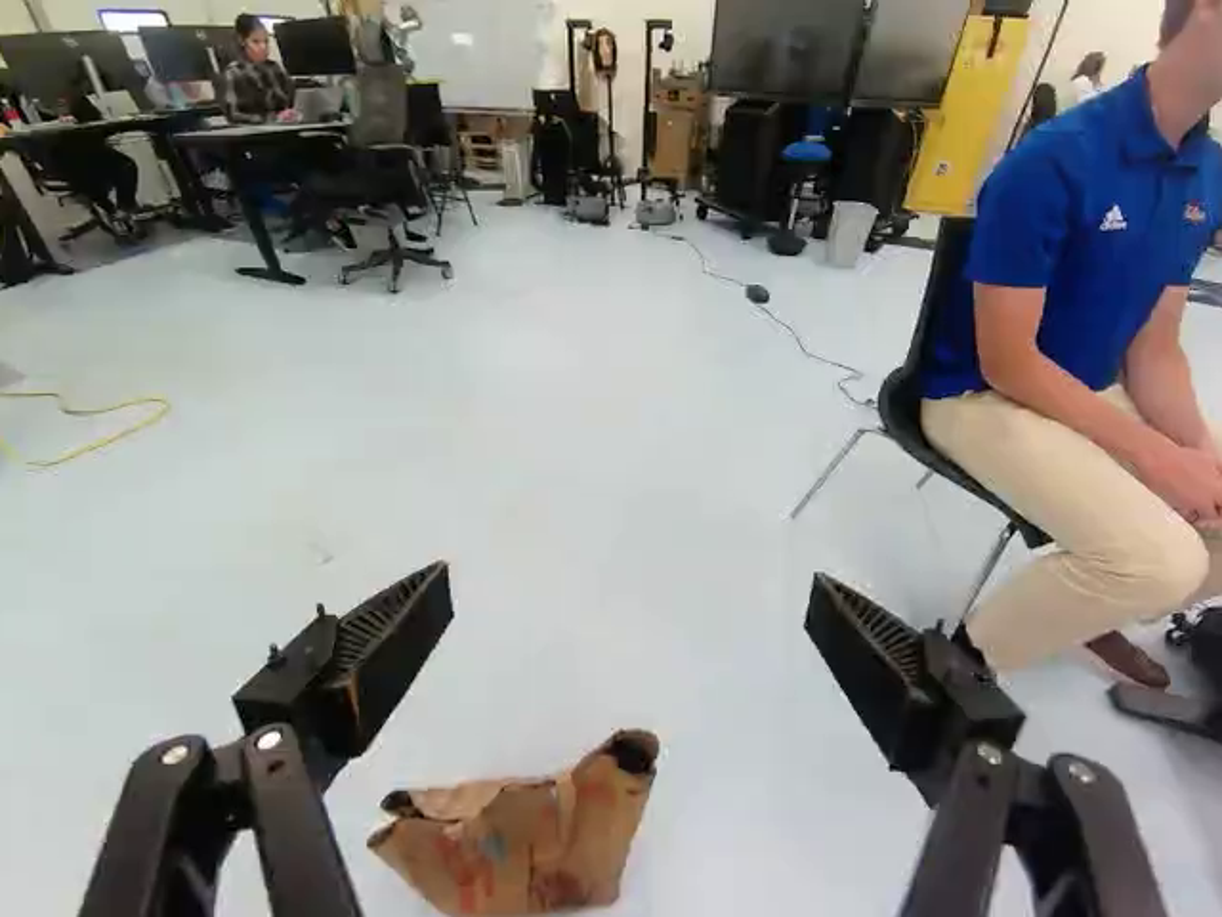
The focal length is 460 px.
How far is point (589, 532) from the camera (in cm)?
125.7
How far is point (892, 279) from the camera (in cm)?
300.2
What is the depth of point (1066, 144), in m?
0.643
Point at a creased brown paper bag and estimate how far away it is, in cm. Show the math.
Location: (485, 845)
Edge pixels: (400, 874), (642, 810)
Apparent size = √((642 - 400)² + (874 - 810)²) = 250 px
True size ≈ 30.7 cm
Depth = focal length × true size / apparent size = 460 × 30.7 / 250 = 56.5 cm
